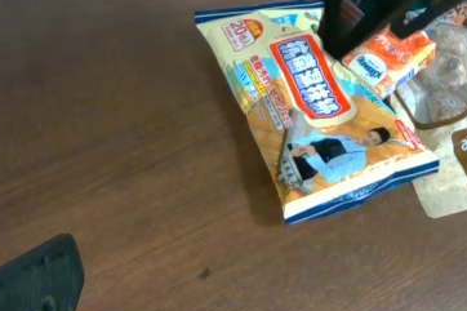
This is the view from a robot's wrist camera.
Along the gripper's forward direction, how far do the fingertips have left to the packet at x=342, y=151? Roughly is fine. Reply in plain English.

In the gripper's forward direction, the gap from the tips to the packet at x=342, y=151 measures 21 cm.

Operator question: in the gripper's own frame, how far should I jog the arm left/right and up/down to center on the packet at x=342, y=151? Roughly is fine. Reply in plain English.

The in-plane displacement from the gripper axis to the packet at x=342, y=151 amounts to 4 cm right and 10 cm down.

